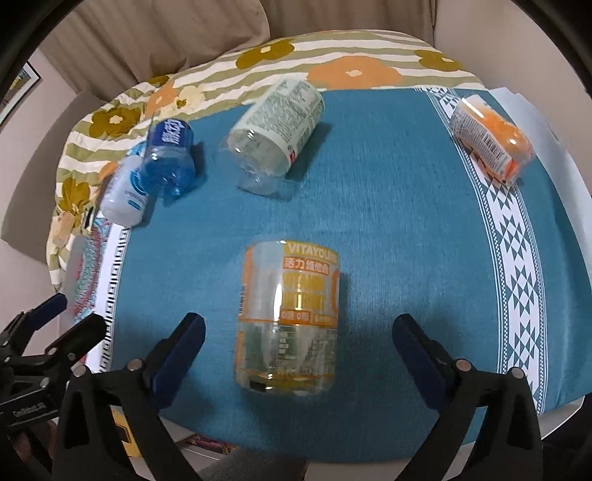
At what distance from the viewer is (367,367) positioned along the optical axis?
0.136m

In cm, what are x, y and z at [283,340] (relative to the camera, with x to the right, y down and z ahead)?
(-0.6, 4.1, 10.1)

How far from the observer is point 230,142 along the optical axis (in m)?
0.165

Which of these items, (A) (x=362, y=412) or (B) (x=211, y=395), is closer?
(A) (x=362, y=412)

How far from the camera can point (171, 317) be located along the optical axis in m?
0.184

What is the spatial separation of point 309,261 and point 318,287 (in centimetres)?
1.4

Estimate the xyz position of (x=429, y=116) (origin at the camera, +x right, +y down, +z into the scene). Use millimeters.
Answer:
(157, -159, 197)

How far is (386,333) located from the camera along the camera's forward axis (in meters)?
0.142

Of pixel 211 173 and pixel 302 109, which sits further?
pixel 211 173

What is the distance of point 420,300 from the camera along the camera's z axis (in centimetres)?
14.4

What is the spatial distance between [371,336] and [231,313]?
108 mm

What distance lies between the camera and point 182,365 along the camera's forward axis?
0.078 m

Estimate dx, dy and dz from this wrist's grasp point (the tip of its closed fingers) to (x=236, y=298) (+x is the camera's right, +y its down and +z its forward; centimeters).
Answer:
(-4.9, 0.0, 4.6)

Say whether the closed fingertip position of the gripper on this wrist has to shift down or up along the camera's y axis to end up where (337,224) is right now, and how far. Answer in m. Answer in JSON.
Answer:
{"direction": "up", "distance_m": 0.059}

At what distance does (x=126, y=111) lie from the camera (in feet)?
2.566

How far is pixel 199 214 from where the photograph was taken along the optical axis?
0.215 meters

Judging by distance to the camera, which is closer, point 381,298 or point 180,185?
point 381,298

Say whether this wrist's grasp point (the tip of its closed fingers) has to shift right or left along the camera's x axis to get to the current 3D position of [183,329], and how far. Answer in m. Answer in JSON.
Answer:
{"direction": "left", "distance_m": 0.051}

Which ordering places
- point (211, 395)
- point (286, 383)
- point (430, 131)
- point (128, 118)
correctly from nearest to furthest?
point (286, 383), point (211, 395), point (430, 131), point (128, 118)

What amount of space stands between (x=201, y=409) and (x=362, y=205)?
21.9cm

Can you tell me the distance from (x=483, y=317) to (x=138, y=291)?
12.86 inches

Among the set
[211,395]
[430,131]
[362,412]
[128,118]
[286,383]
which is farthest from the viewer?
[128,118]

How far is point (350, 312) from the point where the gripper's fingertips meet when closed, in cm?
4.5

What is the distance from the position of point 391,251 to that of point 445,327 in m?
0.071

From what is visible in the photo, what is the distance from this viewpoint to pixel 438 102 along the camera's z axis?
202mm

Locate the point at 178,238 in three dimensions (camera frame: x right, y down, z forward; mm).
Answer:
(-122, -14, 212)
